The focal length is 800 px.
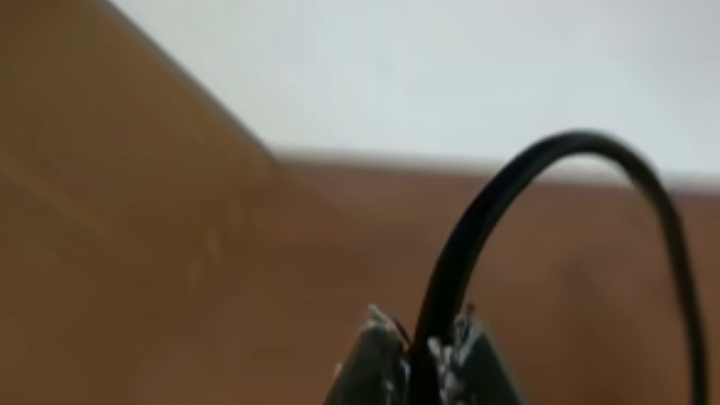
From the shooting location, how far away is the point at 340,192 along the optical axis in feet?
3.203

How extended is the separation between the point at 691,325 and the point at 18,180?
69.6cm

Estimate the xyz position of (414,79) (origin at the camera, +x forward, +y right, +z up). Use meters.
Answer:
(0.763, 0.053, 0.119)

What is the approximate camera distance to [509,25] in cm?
61.7

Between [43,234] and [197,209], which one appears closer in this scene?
[43,234]

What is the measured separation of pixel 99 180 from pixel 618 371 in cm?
61.9

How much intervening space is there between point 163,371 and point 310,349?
0.224m

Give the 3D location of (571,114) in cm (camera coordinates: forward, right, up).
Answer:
(68.4, 18.5, 7.7)

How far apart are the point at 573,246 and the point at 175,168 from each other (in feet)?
1.719

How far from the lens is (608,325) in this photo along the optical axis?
0.665 meters

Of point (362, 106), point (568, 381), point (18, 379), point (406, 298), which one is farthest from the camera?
point (18, 379)

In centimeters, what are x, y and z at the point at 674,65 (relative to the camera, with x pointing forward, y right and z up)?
(56.3, 23.1, 10.0)

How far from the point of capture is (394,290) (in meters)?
0.833

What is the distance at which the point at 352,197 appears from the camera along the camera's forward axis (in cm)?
96.0

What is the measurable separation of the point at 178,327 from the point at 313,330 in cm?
22.7

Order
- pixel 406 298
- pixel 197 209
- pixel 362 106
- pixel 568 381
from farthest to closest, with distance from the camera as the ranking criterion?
1. pixel 197 209
2. pixel 362 106
3. pixel 406 298
4. pixel 568 381

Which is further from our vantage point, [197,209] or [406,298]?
[197,209]

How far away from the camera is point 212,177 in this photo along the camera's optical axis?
106.0 cm

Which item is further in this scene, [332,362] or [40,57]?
[40,57]

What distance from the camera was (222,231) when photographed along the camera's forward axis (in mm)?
1079

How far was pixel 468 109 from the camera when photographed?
760mm

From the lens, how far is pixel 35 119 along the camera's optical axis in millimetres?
895

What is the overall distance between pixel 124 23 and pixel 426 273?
1.528 feet
